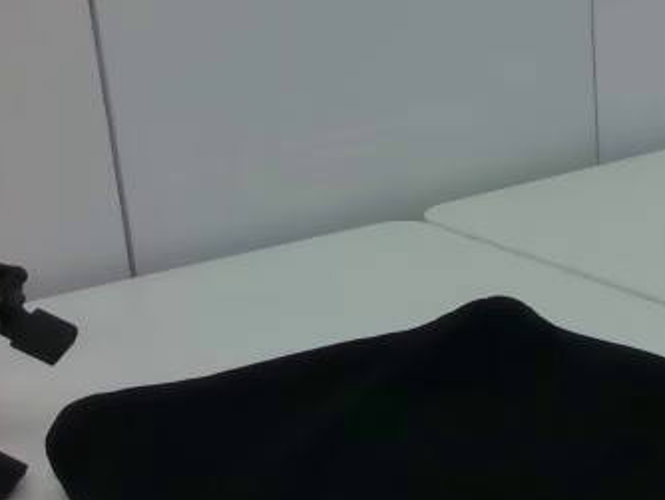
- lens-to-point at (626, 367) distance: 21.3 in.
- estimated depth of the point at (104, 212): 30.7 in.
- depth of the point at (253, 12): 31.1 in.
